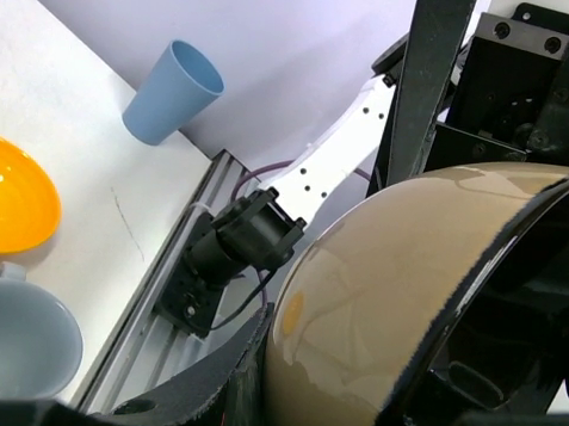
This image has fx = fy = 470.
> Suppose a light puff of air blows the blue cup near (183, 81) slightly toward the camera's right. Do the blue cup and the pale grey-blue mug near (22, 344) end up closer together or further apart?
further apart
> Does the blue cup sit sideways between the pale grey-blue mug and the image's left edge?
no
> If a horizontal line swept up the image from its bottom edge, which would it touch first, the pale grey-blue mug or the blue cup?
the pale grey-blue mug
> If the arm reached for the image centre instead of the orange bowl near (8, 197), which way would it be off from the orange bowl near (8, 197), left or right?
right
> If the orange bowl near (8, 197) gets towed away from the middle of the image, which side goes first, left or right?
left
